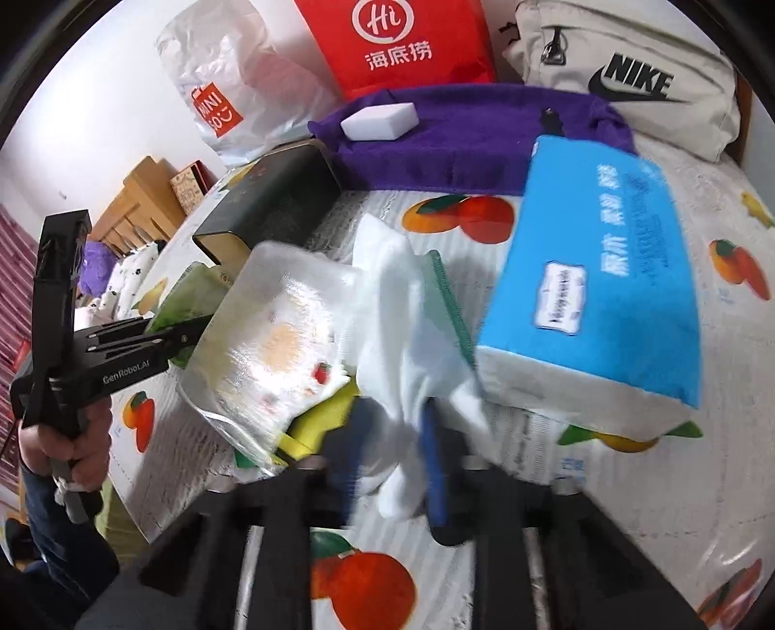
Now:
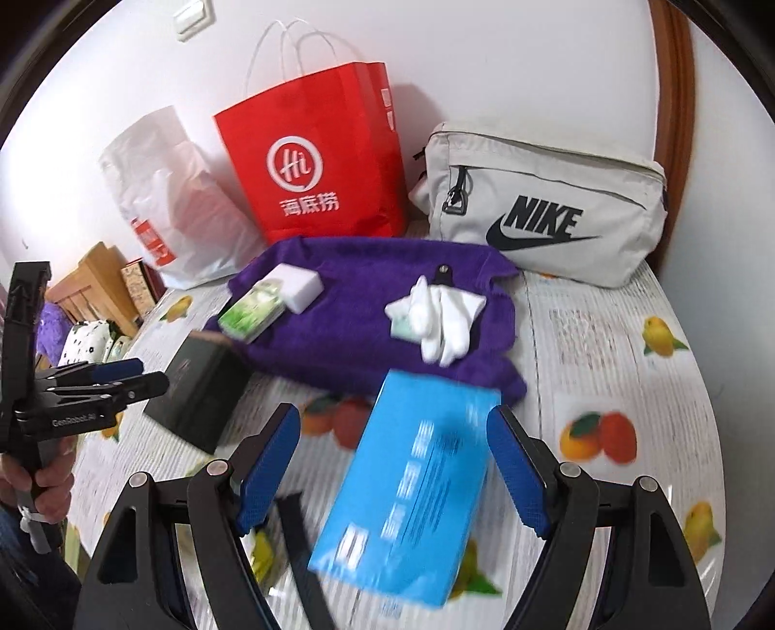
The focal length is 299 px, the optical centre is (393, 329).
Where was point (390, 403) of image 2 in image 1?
[553, 155]
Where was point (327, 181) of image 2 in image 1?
[419, 31]
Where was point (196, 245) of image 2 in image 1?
[267, 102]
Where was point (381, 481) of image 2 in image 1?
[576, 210]
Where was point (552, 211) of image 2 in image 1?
[646, 72]
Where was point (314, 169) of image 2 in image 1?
[405, 20]
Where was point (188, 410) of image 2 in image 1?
[258, 209]
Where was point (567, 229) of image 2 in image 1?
[662, 90]
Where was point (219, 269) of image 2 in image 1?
[293, 127]
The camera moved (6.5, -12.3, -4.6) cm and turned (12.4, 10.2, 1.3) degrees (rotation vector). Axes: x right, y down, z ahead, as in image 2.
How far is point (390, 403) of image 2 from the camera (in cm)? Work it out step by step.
In image 1: (553, 155)
Lens distortion: too large to triangulate
Depth ≈ 20.7 cm
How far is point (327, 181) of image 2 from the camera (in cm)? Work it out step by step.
In image 1: (419, 31)
Lens distortion: too large to triangulate
Depth ≈ 35.6 cm
